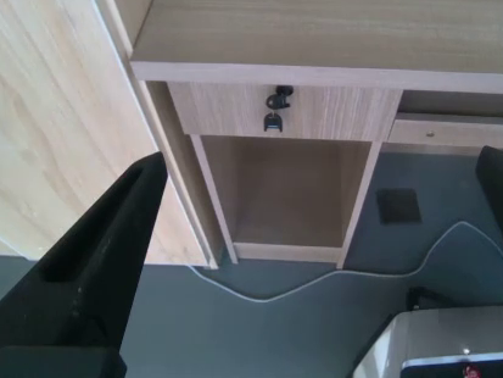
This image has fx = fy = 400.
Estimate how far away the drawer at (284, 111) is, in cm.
49.4
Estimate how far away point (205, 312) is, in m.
0.94
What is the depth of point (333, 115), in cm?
49.5
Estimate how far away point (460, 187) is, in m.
1.09
